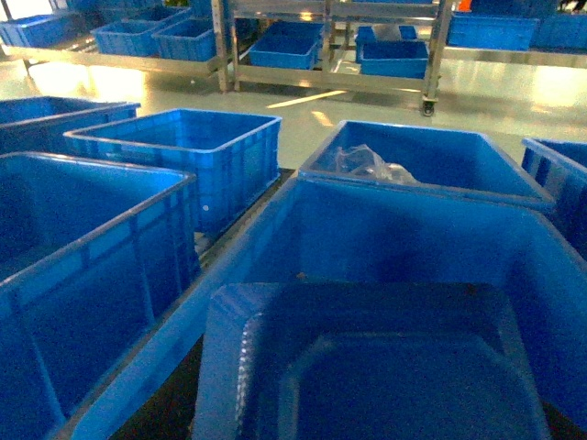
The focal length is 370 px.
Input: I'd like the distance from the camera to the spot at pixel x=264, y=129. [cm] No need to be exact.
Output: 85 cm
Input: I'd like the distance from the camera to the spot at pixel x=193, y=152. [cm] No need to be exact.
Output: 61 cm
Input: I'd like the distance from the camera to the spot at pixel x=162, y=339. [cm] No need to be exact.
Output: 22 cm
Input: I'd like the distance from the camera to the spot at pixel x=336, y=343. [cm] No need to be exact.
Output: 8 cm
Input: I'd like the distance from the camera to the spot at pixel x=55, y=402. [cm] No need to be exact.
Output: 32 cm
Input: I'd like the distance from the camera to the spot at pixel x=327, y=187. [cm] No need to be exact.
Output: 51 cm
